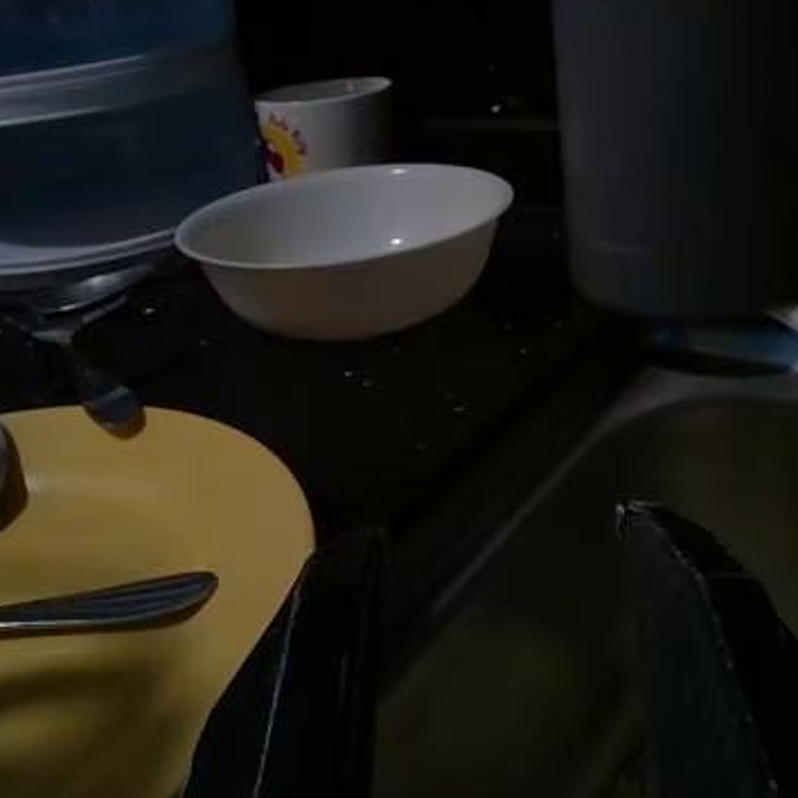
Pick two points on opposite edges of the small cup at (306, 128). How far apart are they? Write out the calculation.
Physical size ≈ 7.5 cm
Opposite edges: (263, 136), (387, 114)
Size in the image = √((387 − 263)² + (136 − 114)²) = 126 px
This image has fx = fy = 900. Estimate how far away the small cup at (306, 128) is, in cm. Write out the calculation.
Depth = focal length × physical size ÷ size in the image = 900 × 7.5 ÷ 126 = 53.6 cm
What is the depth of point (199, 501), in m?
0.271
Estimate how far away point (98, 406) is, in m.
0.310
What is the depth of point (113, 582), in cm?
25.4
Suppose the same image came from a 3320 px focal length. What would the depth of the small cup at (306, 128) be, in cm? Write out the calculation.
Depth = focal length × physical size ÷ size in the image = 3320 × 7.5 ÷ 126 = 197.6 cm
